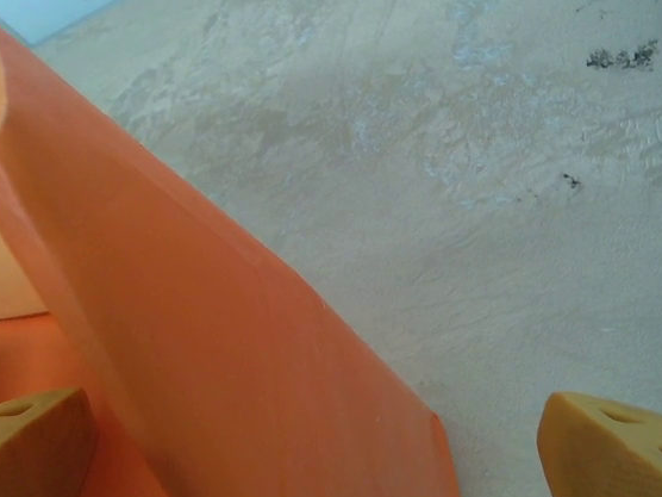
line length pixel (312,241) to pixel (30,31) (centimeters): 50.9
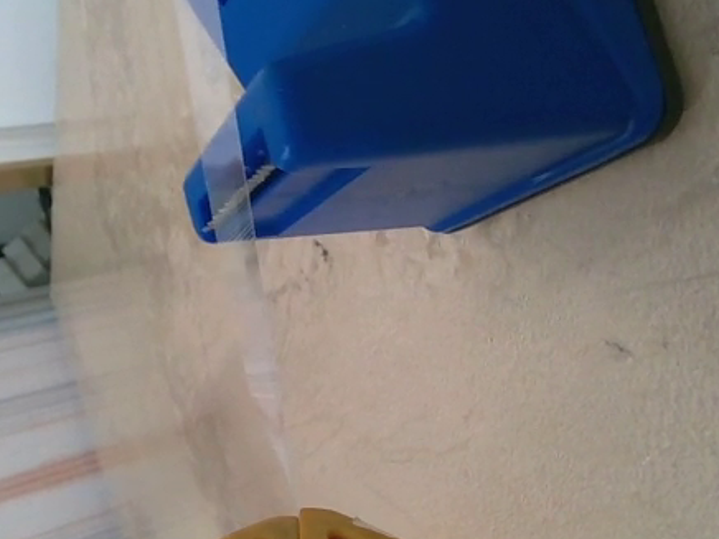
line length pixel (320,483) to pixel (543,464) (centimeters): 12.4
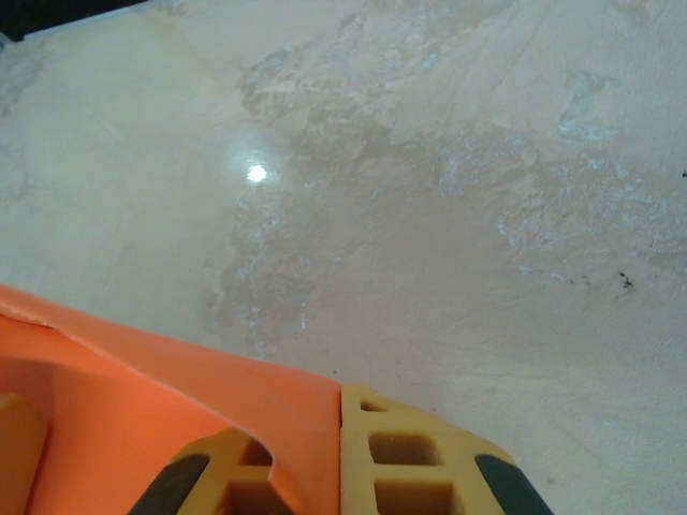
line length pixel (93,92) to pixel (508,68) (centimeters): 44.1
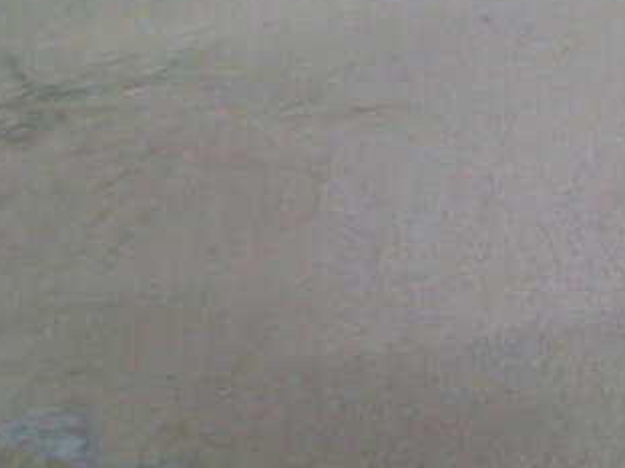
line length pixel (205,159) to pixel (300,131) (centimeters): 2.6
